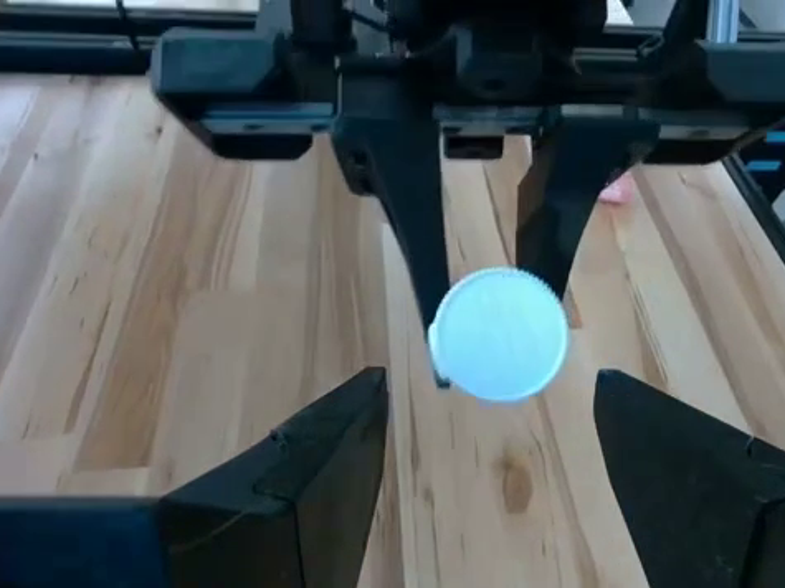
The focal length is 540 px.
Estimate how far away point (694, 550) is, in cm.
7.3
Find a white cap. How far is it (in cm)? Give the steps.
Position in the image: (499, 336)
Endpoints: (440, 304), (561, 364)
Apparent size = sqrt((561 - 440)^2 + (364 - 304)^2) = 135 px
Physical size: about 2.7 cm
Depth = focal length * physical size / apparent size = 540 * 2.7 / 135 = 10.8 cm
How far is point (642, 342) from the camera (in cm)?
35.7
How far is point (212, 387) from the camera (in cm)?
30.9
